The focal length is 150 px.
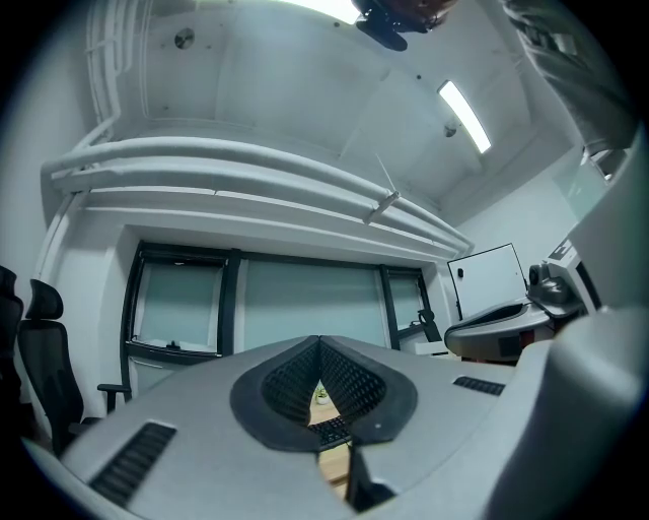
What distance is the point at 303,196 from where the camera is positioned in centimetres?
100.6

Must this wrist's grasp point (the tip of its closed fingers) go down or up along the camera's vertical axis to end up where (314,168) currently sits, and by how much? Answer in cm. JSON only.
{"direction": "up", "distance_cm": 58.8}

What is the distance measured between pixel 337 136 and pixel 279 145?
72.5cm

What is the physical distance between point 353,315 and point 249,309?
38.87 inches

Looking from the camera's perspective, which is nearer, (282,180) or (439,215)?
(282,180)

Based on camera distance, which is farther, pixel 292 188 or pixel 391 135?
pixel 391 135

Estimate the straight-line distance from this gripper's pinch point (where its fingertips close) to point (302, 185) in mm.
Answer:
1021

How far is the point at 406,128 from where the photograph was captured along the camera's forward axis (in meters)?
1.49

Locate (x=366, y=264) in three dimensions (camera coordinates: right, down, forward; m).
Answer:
(0.520, 0.060, 1.780)

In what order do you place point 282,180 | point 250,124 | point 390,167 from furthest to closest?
point 390,167
point 250,124
point 282,180

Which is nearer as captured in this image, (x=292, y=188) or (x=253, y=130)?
(x=292, y=188)

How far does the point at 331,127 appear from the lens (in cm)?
150.2

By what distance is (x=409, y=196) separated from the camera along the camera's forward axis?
2.33 m

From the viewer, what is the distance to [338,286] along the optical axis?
5.122ft

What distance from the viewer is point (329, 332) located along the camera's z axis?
1331 millimetres

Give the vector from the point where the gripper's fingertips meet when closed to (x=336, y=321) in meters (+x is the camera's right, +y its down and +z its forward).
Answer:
(0.119, 0.542, 1.294)

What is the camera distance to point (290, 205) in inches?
44.14

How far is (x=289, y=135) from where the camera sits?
1.54 metres

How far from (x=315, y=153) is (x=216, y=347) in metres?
2.27

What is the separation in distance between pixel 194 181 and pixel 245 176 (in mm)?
339

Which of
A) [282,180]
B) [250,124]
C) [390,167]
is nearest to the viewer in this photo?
[282,180]

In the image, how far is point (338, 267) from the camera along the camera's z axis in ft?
5.42

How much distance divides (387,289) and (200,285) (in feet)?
6.15

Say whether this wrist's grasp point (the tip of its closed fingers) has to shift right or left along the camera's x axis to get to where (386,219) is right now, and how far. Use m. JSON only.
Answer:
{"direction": "right", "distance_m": 0.573}

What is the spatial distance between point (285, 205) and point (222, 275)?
759 millimetres

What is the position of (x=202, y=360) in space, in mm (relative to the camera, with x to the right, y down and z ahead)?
(-864, 721, 807)

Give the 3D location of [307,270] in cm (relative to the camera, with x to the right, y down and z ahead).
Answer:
(-15.0, 11.0, 150.0)
